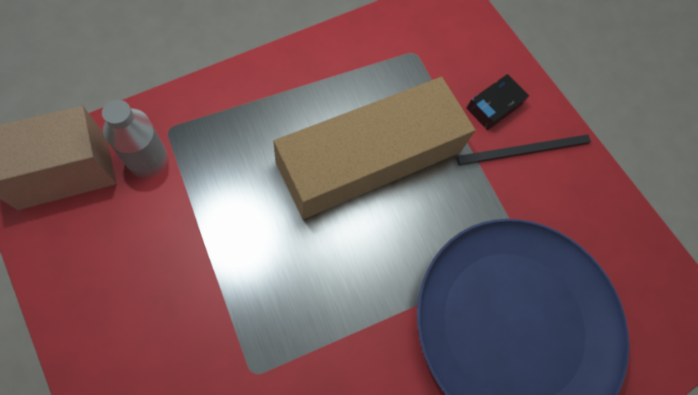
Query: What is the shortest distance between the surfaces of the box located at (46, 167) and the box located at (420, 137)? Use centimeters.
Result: 21
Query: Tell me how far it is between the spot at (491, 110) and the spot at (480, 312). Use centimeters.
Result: 29
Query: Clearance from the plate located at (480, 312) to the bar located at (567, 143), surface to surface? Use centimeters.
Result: 10
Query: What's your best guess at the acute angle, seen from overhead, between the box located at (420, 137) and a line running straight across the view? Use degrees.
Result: 26
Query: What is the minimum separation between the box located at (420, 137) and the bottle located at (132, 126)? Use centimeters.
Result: 14
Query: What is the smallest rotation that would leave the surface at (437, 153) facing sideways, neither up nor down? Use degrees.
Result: 0
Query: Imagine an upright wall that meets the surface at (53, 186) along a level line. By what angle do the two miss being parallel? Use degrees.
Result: 0
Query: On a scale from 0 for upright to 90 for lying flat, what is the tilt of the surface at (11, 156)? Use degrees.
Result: 90
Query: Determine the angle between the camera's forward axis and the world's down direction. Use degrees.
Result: 22
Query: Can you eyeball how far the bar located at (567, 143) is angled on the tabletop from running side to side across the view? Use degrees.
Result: 13
